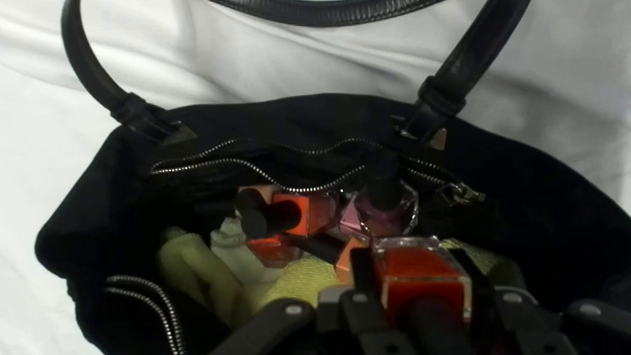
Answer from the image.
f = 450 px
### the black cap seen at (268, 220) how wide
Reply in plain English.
It measures about 1.7 centimeters.

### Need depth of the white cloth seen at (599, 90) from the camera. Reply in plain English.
I'd estimate 24.5 centimeters.

